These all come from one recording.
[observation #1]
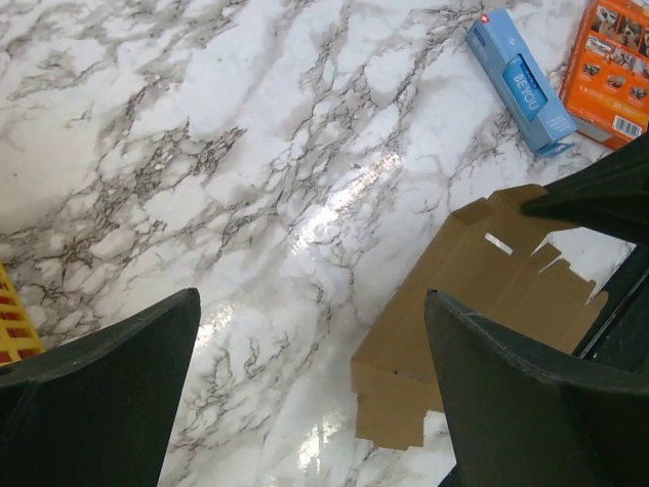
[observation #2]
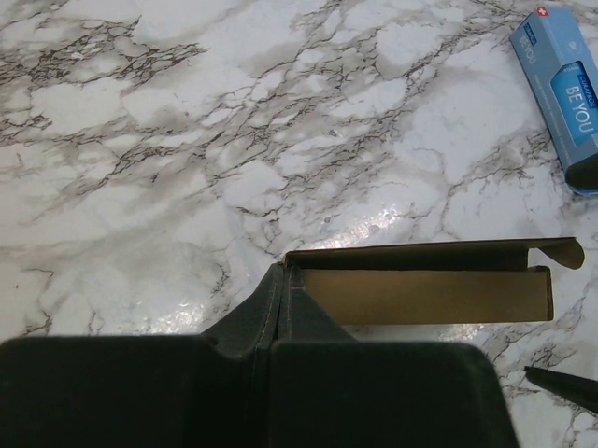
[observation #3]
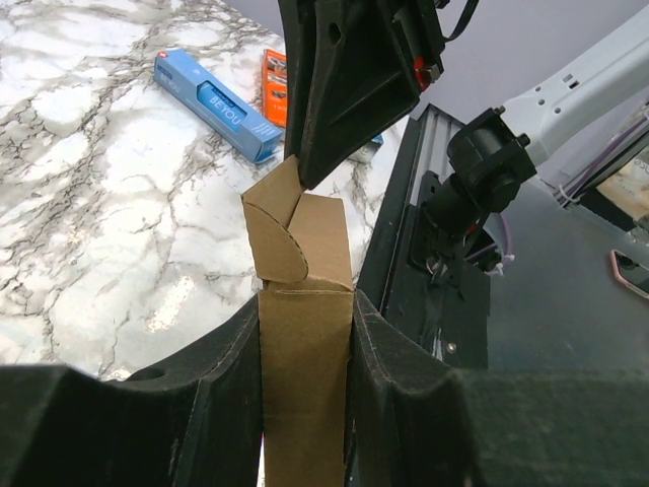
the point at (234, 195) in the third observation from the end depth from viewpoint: 39 cm
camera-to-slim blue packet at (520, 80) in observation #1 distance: 44 cm
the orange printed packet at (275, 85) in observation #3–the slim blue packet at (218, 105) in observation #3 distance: 10 cm
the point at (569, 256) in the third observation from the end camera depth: 43 cm
